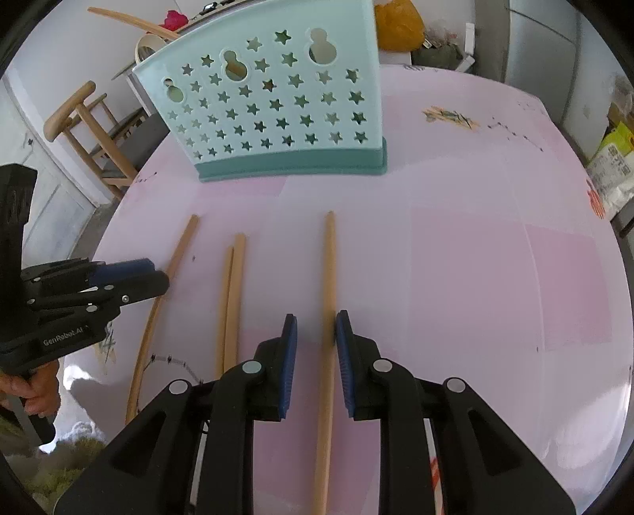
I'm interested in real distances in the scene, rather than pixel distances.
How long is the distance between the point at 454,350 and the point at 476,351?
1.4cm

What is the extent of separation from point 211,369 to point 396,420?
0.12m

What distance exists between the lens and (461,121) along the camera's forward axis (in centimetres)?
20.2

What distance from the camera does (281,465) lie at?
0.09 m

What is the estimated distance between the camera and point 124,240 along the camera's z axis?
8.27 inches

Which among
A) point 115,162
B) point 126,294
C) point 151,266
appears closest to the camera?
point 126,294

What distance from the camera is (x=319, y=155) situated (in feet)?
0.58

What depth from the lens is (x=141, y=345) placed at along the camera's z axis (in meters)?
0.14

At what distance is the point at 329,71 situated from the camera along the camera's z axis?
0.371 feet

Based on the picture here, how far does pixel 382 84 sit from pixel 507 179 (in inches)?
8.99

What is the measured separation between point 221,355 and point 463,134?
0.29m

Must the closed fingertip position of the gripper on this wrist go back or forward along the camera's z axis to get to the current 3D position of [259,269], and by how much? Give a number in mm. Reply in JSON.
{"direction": "forward", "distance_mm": 27}

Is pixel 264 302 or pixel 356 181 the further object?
pixel 356 181

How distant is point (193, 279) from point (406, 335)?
0.481ft

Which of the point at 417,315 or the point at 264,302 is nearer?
the point at 417,315

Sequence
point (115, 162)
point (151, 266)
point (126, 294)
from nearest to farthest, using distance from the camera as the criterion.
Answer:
point (126, 294), point (151, 266), point (115, 162)

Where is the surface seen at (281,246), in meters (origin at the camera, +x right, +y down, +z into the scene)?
(-0.022, -0.010, 0.162)

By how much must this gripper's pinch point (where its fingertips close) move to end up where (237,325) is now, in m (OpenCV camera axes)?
(-0.047, 0.002, 0.009)

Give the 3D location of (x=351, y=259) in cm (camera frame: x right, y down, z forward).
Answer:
(2.3, -0.1, 14.7)

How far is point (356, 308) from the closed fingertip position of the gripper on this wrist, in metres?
0.03

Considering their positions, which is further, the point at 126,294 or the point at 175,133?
the point at 175,133

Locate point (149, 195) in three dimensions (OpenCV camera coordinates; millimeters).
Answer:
(-199, -81, 240)

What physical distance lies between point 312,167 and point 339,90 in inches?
2.84

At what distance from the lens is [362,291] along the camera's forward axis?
135 mm

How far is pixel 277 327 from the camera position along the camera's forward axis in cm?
13.5

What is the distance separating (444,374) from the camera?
0.10 metres

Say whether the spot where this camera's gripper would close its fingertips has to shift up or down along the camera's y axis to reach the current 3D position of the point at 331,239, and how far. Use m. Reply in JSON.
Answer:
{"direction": "up", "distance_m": 0.051}
